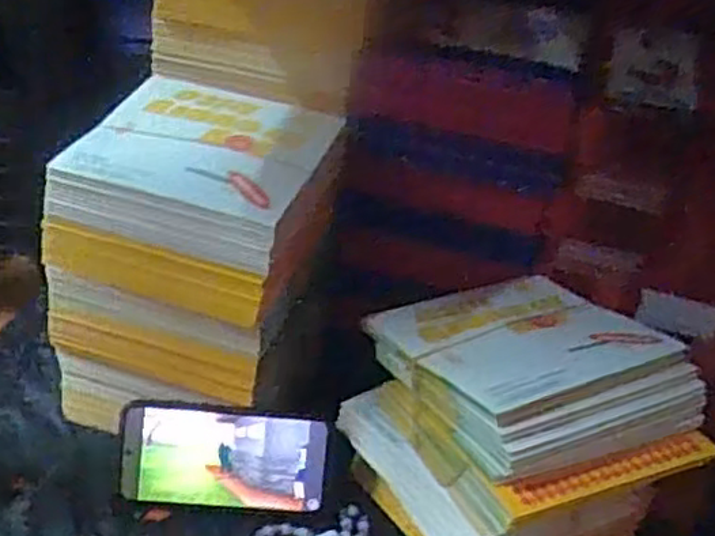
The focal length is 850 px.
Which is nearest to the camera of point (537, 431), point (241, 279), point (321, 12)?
point (537, 431)

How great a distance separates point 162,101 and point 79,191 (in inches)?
4.73

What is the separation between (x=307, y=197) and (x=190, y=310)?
122 millimetres

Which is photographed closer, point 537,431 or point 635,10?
point 537,431

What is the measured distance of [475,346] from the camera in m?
0.595

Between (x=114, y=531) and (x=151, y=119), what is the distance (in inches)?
12.24

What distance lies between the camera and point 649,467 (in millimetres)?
569

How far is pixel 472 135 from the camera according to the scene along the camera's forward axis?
72.7cm

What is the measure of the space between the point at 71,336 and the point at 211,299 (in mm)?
137

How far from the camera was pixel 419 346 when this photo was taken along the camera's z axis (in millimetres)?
605

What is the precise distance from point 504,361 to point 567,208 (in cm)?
18.9

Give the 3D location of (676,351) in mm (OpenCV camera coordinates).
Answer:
(218, 57, 582)

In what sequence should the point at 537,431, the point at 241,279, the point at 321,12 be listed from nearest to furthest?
the point at 537,431 < the point at 241,279 < the point at 321,12

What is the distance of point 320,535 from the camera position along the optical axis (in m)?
0.632

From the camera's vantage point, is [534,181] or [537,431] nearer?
[537,431]

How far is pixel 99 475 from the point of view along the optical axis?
65.8 cm

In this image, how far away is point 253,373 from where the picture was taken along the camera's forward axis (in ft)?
2.066

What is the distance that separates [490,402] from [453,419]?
35 millimetres

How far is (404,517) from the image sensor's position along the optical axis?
2.137ft

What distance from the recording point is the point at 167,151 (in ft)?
2.050

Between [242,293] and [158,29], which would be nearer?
[242,293]

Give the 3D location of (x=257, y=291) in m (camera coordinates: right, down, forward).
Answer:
(-0.070, 0.017, 0.594)

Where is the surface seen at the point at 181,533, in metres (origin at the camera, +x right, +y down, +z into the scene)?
(-0.130, 0.197, 0.628)
